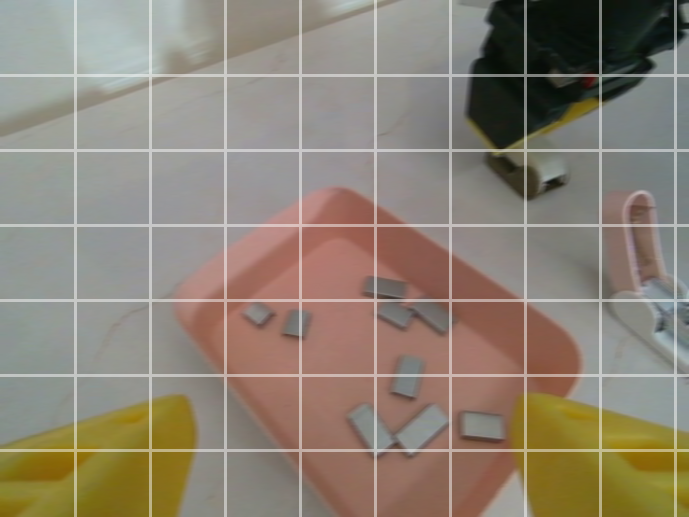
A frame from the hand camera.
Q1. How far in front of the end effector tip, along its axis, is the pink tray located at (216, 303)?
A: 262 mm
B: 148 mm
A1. B

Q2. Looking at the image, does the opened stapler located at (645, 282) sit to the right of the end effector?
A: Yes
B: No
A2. A

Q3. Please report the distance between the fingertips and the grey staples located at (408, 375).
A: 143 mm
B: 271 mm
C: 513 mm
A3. A

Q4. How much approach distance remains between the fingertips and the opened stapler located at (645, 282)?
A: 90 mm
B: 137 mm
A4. B

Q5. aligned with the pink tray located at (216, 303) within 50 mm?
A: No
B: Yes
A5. A

